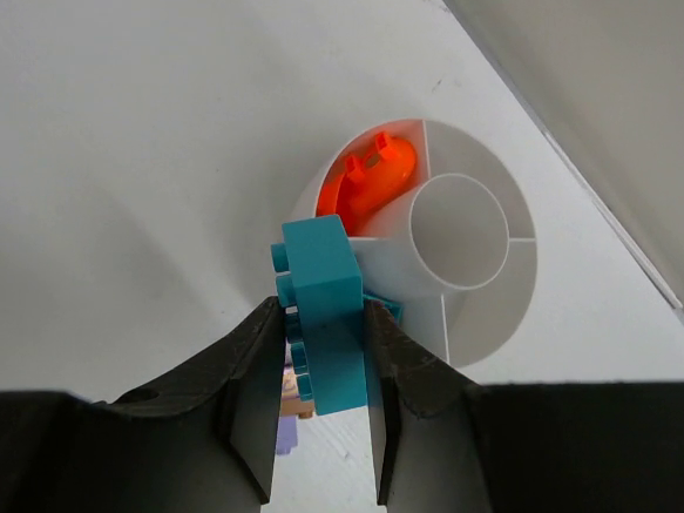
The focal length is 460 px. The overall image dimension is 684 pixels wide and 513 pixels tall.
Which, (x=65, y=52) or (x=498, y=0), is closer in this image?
(x=65, y=52)

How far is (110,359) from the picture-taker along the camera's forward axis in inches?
10.92

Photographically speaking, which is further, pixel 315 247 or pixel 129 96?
pixel 129 96

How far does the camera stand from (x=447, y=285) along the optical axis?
232mm

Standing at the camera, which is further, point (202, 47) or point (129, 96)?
point (202, 47)

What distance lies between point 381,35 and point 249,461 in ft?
1.254

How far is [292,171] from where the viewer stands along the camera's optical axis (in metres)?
0.340

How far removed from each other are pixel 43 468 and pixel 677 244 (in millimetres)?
548

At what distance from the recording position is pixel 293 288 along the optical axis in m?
0.132

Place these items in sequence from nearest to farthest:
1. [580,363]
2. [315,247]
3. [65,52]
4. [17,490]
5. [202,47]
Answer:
1. [17,490]
2. [315,247]
3. [65,52]
4. [202,47]
5. [580,363]

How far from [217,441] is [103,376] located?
24.9 cm

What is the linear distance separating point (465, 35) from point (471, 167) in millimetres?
202

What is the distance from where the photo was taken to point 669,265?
18.53 inches

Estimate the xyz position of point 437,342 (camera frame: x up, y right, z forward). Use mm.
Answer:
(-48, 53, 258)

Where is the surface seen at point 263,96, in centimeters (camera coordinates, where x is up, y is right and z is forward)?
(11.9, -5.9, 34.1)

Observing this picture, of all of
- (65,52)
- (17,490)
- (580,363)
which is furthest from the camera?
(580,363)

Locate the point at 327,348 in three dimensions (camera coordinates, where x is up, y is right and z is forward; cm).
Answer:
(-3.0, -0.5, 14.8)

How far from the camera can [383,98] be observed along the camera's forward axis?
0.379 m

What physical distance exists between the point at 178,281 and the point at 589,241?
0.369m

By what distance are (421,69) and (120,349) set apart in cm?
32.3

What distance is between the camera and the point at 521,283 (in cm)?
28.4

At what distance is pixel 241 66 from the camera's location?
339 mm

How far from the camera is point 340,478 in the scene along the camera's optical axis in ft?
1.032
